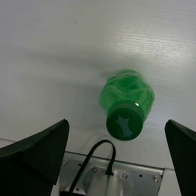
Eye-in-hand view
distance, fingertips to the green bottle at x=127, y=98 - 0.03 meters
